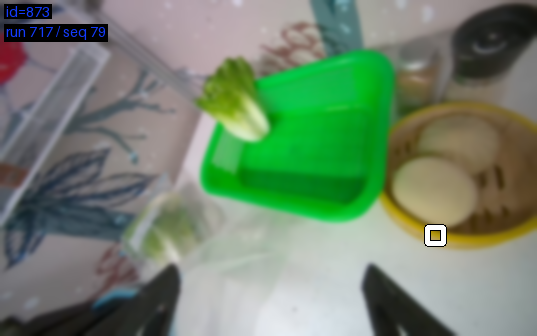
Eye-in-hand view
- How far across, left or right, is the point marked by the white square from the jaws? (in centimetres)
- right 18.3 centimeters
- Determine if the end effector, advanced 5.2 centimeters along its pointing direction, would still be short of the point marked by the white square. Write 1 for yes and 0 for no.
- 1
